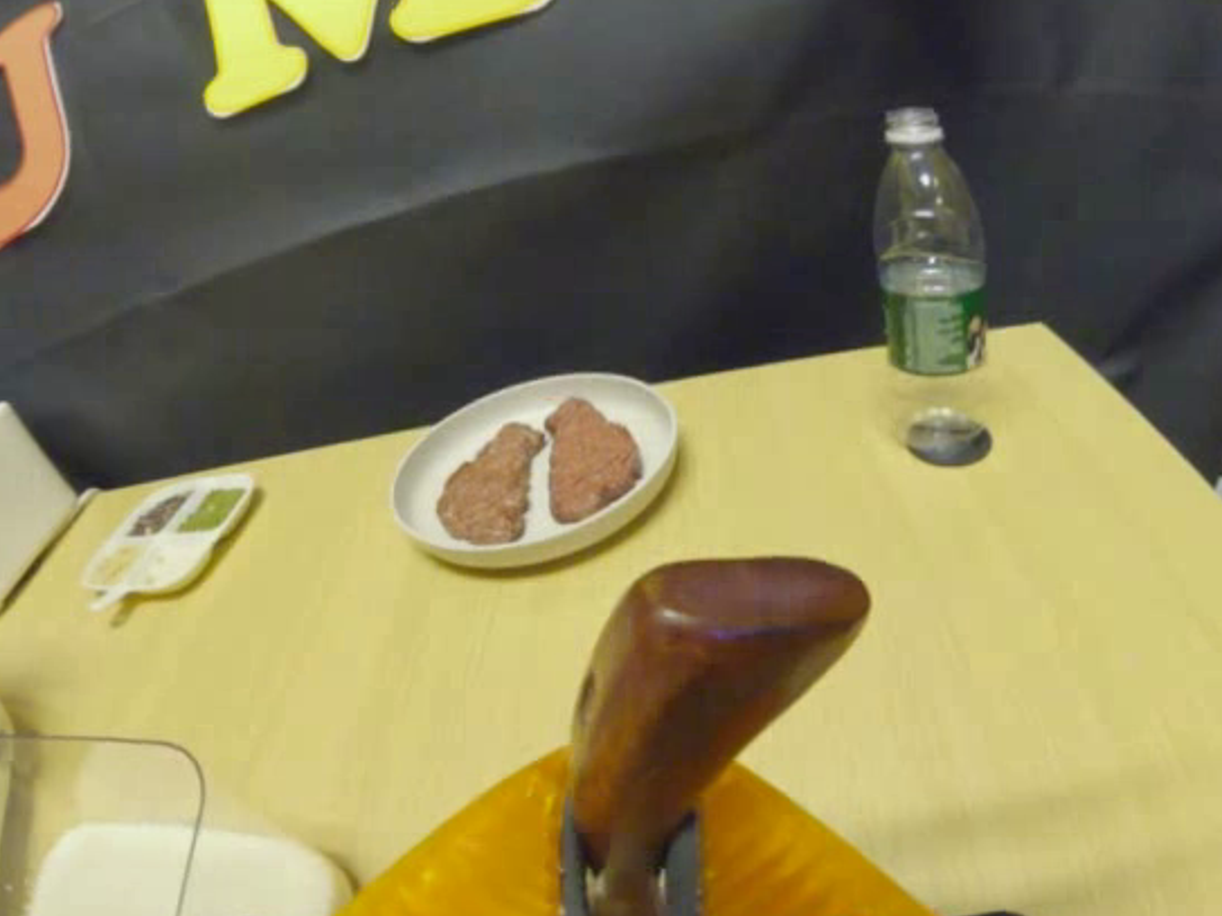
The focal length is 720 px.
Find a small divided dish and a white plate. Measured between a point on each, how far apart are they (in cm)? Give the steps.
Small divided dish: at (154, 552), depth ≈ 51.7 cm
White plate: at (635, 406), depth ≈ 50.7 cm
Difference across the image ≈ 42.4 cm
Depth difference = 51.7 - 50.7 = 1.0 cm
Distance = √(difference across the image² + depth difference²) = √(42.4² + 1.0²) = 42.4 cm
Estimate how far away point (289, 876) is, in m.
0.245
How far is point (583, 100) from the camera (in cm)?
54.4
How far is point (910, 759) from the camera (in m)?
0.245
